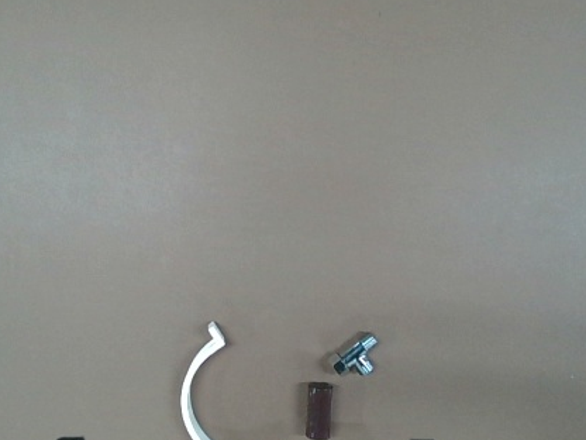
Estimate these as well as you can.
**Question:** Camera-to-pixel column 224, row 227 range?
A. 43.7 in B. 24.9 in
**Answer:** B

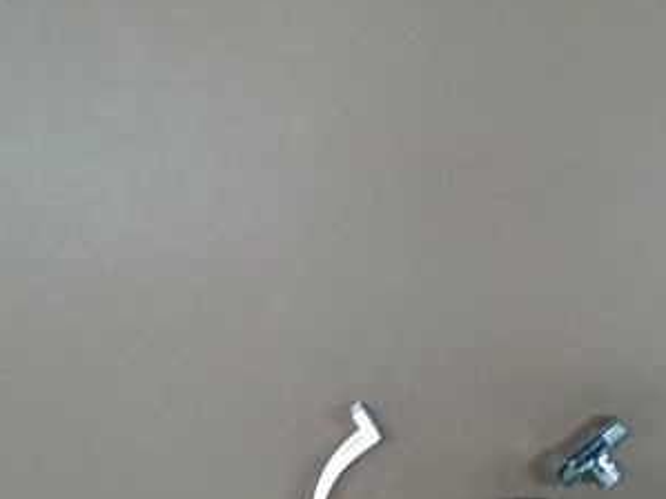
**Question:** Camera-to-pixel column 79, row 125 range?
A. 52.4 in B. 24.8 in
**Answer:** B

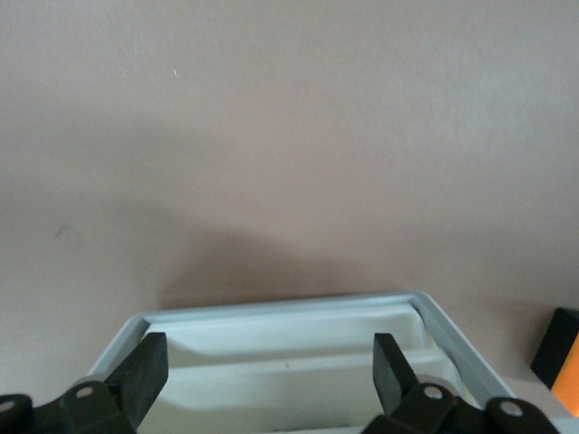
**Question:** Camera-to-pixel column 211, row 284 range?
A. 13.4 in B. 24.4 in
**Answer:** A

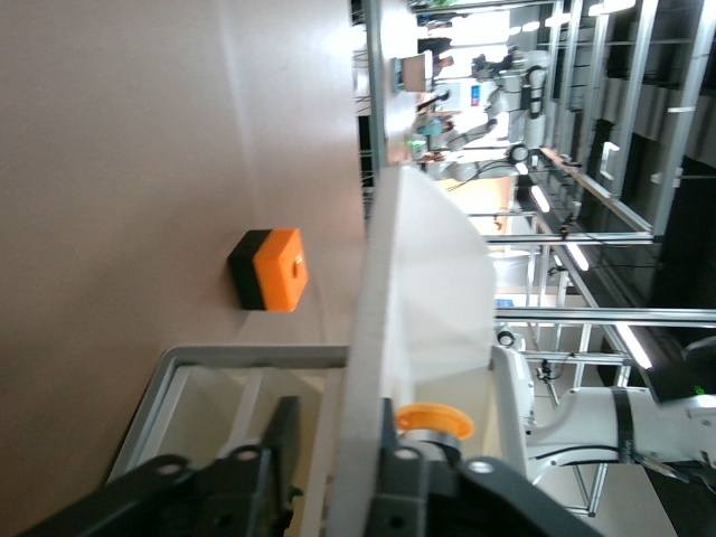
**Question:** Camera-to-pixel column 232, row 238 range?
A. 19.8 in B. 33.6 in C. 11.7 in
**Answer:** A

